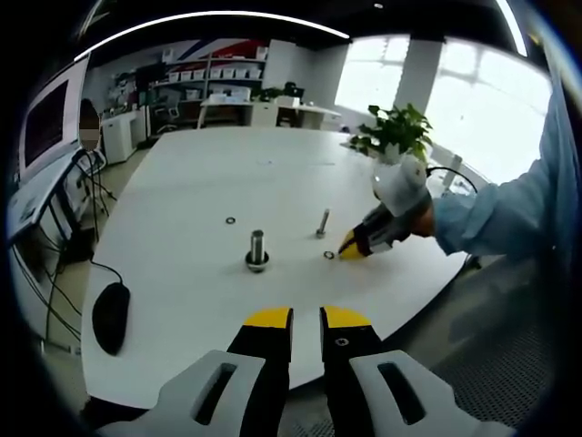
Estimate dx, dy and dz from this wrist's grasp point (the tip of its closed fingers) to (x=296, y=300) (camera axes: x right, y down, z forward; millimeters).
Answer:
(-7, 63, 136)

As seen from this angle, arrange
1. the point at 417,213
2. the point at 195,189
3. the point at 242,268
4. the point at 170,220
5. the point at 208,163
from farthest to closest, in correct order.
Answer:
the point at 208,163 > the point at 195,189 > the point at 170,220 > the point at 242,268 > the point at 417,213

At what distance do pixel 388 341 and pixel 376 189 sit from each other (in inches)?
8.74

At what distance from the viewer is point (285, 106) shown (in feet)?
9.011

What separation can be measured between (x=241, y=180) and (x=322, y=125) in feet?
9.798

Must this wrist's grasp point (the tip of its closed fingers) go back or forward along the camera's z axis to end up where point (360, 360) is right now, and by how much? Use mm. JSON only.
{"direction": "back", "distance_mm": 67}

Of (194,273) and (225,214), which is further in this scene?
(225,214)

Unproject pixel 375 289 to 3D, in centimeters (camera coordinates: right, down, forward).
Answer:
(12.1, 11.6, 29.6)

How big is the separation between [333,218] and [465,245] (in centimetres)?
28.9

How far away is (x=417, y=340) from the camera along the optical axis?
22.1cm

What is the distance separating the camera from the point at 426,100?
72.71 inches

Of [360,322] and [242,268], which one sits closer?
[360,322]

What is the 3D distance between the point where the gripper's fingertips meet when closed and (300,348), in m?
0.135

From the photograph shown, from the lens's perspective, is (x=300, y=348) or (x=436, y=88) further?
(x=436, y=88)

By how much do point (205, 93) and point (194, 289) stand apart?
528.0cm

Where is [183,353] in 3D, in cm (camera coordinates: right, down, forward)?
(-14.7, 16.2, 15.9)

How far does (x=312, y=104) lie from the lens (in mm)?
3562

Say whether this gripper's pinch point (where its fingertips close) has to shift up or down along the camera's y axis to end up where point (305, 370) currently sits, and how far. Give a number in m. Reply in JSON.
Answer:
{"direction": "down", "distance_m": 0.128}

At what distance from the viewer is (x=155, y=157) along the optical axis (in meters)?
0.548

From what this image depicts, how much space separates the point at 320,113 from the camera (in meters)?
3.014

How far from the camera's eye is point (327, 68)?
3.663 m

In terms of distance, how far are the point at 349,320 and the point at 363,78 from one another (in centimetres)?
410.8

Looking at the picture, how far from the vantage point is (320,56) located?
3.772m

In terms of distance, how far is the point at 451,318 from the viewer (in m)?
0.252

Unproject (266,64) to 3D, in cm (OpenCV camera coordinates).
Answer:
(-95.4, -408.8, 370.8)

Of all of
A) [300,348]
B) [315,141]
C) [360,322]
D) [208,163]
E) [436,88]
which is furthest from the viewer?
[436,88]

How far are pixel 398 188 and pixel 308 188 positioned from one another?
326 mm
